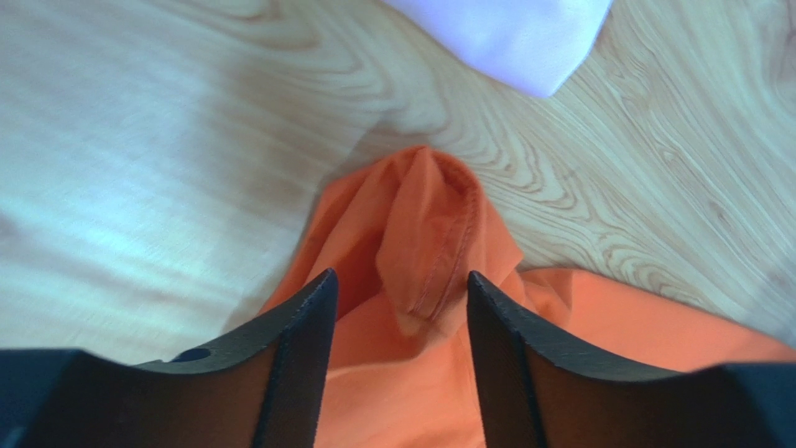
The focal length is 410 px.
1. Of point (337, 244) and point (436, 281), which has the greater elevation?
The one that's higher is point (436, 281).
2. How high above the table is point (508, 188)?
Relative to the table, the height of point (508, 188) is 0.0 cm.
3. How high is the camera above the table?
The lens's height over the table is 17.4 cm.
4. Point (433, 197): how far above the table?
Measured up from the table, point (433, 197) is at 3.5 cm.
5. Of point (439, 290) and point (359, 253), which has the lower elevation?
The one that's lower is point (359, 253).
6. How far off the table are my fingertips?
The fingertips are 5.1 cm off the table.
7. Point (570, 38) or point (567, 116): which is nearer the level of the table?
The one that's lower is point (567, 116).
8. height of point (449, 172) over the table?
Point (449, 172) is 2.7 cm above the table.
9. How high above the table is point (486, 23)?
Measured up from the table, point (486, 23) is at 2.7 cm.
